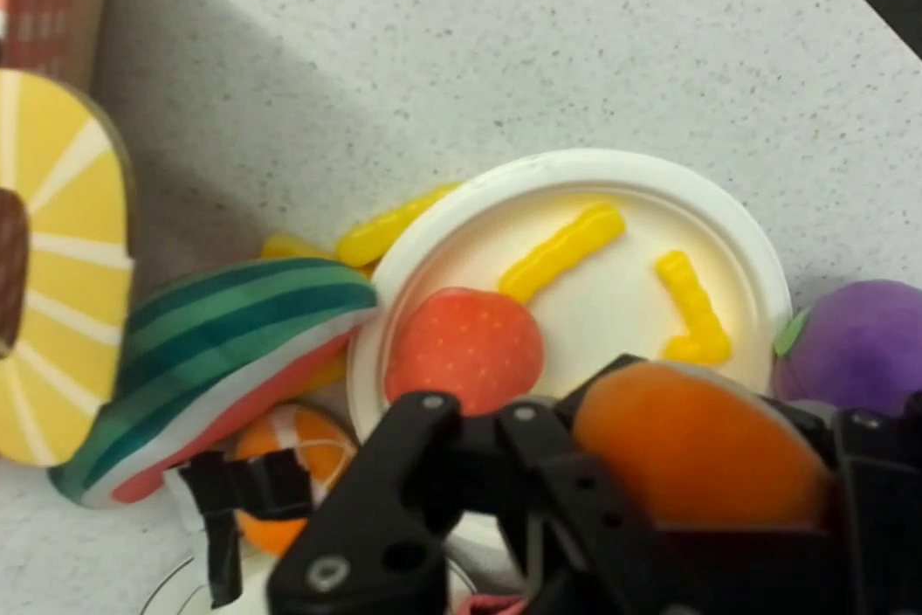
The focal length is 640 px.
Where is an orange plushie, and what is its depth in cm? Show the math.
Location: (697, 448)
Endpoints: (579, 414), (825, 503)
Apparent span = sqrt((825 - 579)^2 + (503 - 414)^2) = 262 px
Physical span: about 4.5 cm
Distance = focal length * physical span / apparent span = 640 * 4.5 / 262 = 11.0 cm
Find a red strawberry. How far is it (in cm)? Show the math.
Location: (469, 354)
Endpoints: (394, 339), (543, 363)
Apparent span = sqrt((543 - 394)^2 + (363 - 339)^2) = 151 px
Physical span: about 5.3 cm
Distance = focal length * physical span / apparent span = 640 * 5.3 / 151 = 22.5 cm
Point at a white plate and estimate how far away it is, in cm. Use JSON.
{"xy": [617, 308], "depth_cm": 25.8}
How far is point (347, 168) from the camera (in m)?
0.229
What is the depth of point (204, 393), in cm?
18.8
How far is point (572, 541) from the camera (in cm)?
8.6
